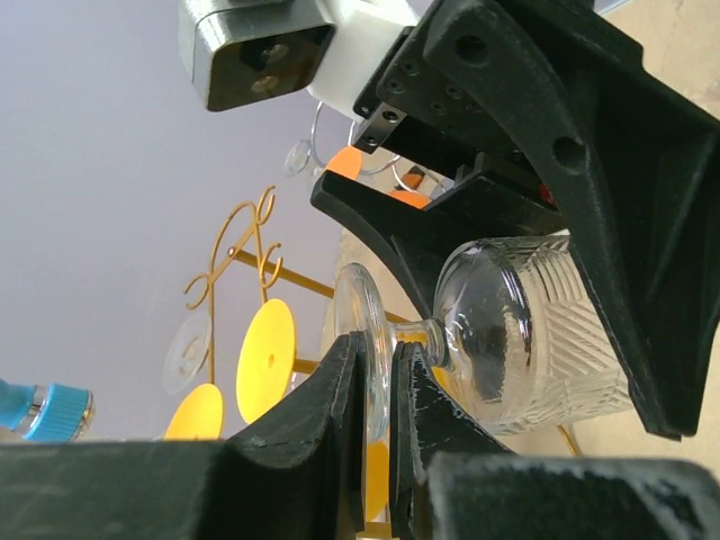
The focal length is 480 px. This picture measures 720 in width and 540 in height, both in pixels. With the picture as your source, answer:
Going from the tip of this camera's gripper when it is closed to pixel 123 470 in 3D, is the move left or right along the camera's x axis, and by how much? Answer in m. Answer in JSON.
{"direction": "left", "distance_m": 0.024}

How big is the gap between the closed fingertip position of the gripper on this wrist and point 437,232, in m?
0.074

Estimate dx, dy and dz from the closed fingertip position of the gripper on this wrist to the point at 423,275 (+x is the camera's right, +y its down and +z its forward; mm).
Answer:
(18, -23, 47)

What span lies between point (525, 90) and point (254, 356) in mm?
251

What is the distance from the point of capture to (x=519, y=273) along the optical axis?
0.456 feet

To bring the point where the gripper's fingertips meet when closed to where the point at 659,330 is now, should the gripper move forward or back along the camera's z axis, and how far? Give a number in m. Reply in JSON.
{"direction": "back", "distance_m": 0.028}

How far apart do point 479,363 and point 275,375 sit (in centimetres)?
17.0

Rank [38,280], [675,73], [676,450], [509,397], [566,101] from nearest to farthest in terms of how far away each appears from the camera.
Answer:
[566,101], [509,397], [676,450], [675,73], [38,280]

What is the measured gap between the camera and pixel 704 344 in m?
0.119

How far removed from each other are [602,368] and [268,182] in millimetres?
786

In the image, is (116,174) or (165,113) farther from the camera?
(165,113)

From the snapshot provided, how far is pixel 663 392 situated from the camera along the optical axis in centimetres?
11.5

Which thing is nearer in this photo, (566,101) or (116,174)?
(566,101)

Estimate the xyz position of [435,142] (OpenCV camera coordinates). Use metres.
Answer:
(0.031, -0.051, 0.191)

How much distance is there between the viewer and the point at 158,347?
27.29 inches

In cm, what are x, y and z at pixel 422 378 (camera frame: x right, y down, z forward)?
(1.4, 2.4, 10.7)

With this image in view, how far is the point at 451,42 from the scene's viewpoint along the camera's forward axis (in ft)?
0.359

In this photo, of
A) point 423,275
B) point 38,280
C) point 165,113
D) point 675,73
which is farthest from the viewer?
point 165,113

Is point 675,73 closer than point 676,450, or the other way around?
point 676,450

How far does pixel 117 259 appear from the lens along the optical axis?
0.686m

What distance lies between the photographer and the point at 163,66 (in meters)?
0.778

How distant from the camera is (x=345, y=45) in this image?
159 millimetres

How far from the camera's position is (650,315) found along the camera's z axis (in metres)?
0.120

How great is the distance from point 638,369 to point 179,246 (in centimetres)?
71.2

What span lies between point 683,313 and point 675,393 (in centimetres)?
2.2

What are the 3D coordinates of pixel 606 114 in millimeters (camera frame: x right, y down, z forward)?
(66, -42, 123)

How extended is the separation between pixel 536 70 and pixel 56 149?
71.3cm
